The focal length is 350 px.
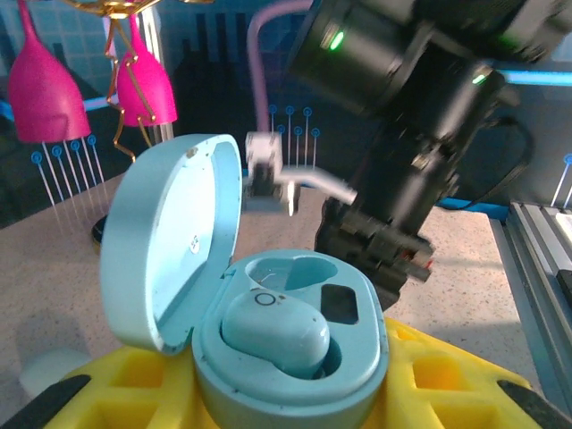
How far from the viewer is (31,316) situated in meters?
0.363

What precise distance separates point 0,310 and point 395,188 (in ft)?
1.393

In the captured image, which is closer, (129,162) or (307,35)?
(307,35)

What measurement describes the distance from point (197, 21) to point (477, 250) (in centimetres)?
63.9

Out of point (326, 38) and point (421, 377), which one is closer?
point (421, 377)

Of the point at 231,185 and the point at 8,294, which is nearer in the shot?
the point at 231,185

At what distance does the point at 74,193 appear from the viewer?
2.084 ft

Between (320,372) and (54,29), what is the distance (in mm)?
700

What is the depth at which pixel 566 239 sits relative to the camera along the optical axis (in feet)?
1.636

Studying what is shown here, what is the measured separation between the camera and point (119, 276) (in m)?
0.061

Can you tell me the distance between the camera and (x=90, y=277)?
421 mm

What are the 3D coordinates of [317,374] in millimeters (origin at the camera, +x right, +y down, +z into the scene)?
(6, 32, 68)

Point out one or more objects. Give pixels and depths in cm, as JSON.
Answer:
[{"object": "open charging case", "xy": [269, 340], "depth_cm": 6.6}]

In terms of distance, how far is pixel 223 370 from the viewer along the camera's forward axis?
0.064 meters

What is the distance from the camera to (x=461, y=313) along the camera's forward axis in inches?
14.53

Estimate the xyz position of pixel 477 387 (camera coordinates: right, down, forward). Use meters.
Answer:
(0.035, 0.032, 0.064)

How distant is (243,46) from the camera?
2.176ft

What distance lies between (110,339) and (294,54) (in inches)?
12.25
